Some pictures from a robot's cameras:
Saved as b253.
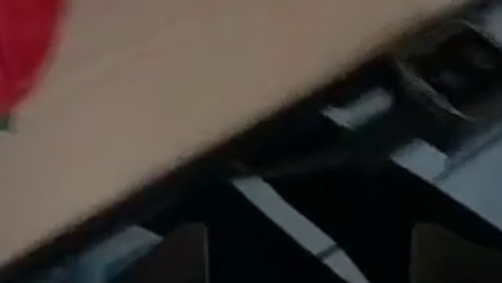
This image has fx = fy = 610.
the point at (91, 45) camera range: 7.5 in
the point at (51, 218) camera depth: 9.0 in
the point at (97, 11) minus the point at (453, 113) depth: -2.4 in
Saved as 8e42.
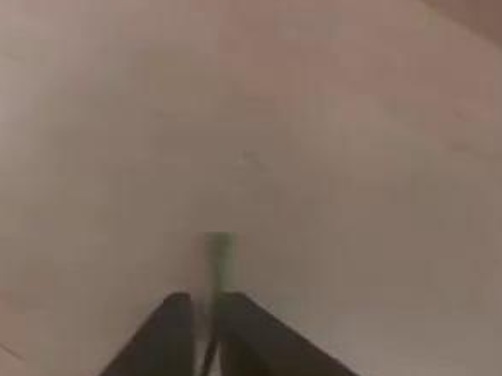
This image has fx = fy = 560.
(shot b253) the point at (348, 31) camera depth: 10.0 in
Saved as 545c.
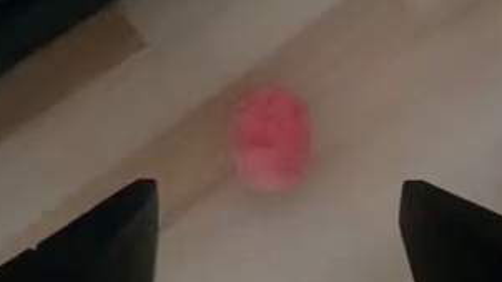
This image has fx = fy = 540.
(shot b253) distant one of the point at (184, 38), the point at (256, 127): The point at (256, 127)
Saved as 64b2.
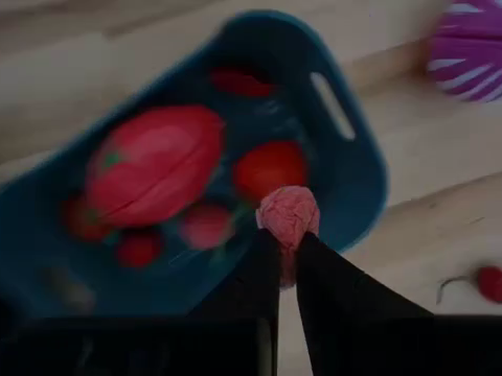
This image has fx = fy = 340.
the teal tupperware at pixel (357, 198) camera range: 6.3 in
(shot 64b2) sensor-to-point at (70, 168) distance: 6.4 in
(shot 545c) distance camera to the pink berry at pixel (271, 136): 6.0 in
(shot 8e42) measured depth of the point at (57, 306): 4.1 in
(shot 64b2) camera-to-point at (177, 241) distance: 7.6 in
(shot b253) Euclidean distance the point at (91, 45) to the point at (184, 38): 1.3 in
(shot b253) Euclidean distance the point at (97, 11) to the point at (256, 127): 3.7 in
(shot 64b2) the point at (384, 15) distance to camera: 7.0 in
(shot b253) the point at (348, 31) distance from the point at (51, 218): 5.5 in
